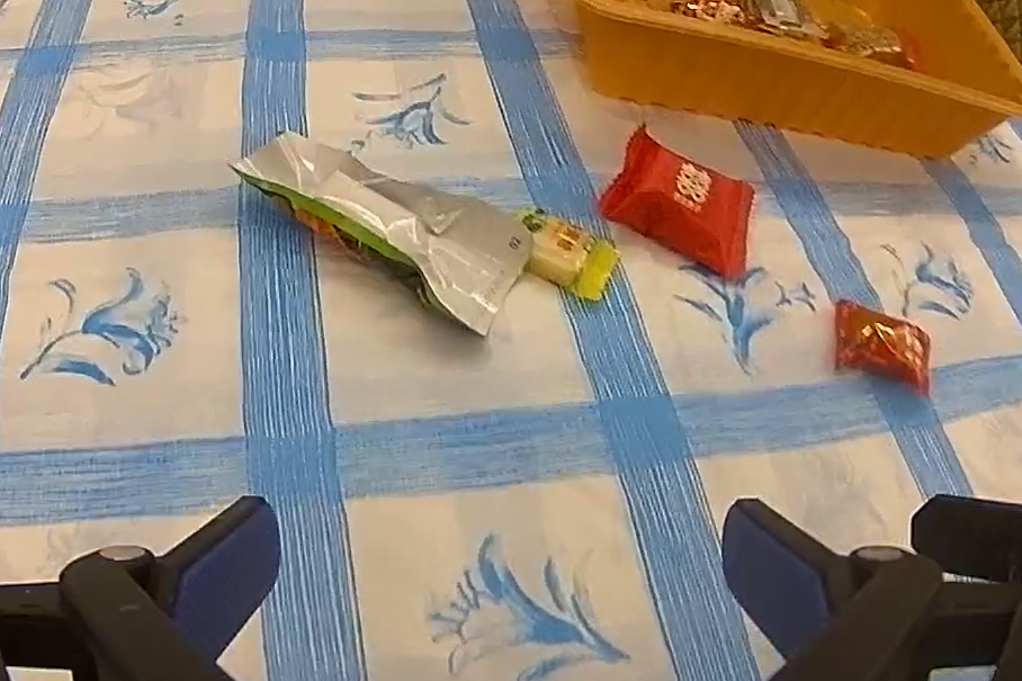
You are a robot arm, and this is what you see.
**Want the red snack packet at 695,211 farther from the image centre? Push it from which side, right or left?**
left

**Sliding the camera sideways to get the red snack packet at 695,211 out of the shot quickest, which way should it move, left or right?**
left

